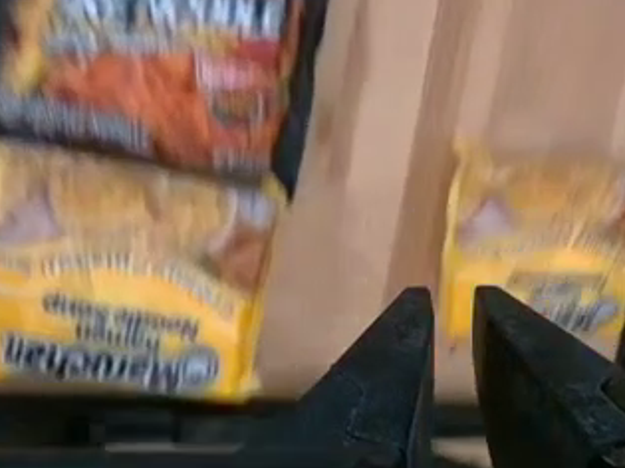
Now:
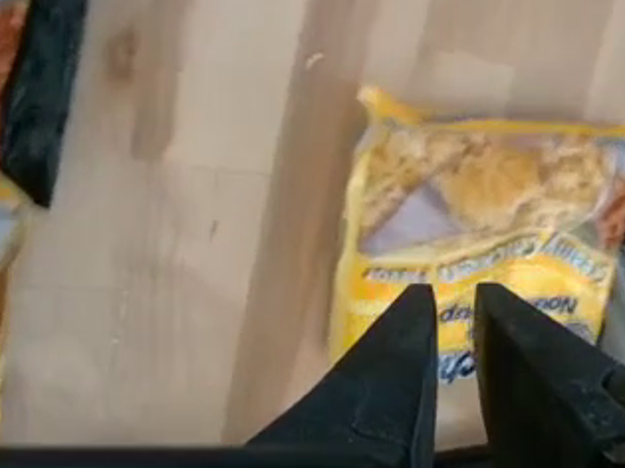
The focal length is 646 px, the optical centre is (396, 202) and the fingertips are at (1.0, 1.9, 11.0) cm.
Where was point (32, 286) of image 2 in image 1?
[280, 250]
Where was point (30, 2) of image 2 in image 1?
[290, 101]
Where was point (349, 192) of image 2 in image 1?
[449, 202]
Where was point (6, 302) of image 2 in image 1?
[270, 255]
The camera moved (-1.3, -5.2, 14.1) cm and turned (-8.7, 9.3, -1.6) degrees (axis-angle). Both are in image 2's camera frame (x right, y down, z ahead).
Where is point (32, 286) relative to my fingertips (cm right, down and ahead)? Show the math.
In image 1: (280, 250)
Lens distortion: small
Without the rotation = (280, 250) rotated by (8.7, -9.3, 1.6) degrees = (167, 147)
Disparity in y = 147 - 286 = -139 px
Pixels from centre = 147 - 202 = -55 px
Depth = (focal length · move down - pixels from centre · move ahead) / disparity = (646 · (-5.2) - (-55) · 14.1) / (-139) = (-3359.2 - (-775.5)) / (-139) = -2583.7 / (-139) = 18.6 cm
Right of the camera = (x - centre x) · depth / focal length = (32 - 396) · 18.6 / 646 = -10.5 cm
Down from the camera = (y - centre y) · depth / focal length = (286 - 202) · 18.6 / 646 = 2.4 cm
From the fingertips = (right, down, depth) - fingertips = (-10.5, 2.4, 18.6) - (1.0, 1.9, 11.0) = (-11.5, 0.5, 7.6) cm
Between the fingers? no
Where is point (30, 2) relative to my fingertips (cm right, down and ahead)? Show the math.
In image 1: (290, 101)
Lens distortion: small
Without the rotation = (290, 101) rotated by (8.7, -9.3, 1.6) degrees = (176, -14)
Disparity in x = 176 - 30 = 146 px
Pixels from centre = 176 - 396 = -220 px
Depth = (focal length · move right - pixels from centre · move ahead) / disparity = (646 · (-1.3) - (-220) · 14.1) / 146 = (-839.8 - (-3102)) / 146 = 2262.2 / 146 = 15.5 cm
Right of the camera ≈ -8.9 cm
Down from the camera ≈ -4.9 cm
From the fingertips = (right, down, depth) - fingertips = (-8.9, -4.9, 15.5) - (1.0, 1.9, 11.0) = (-9.9, -6.8, 4.5) cm
Between the fingers? no
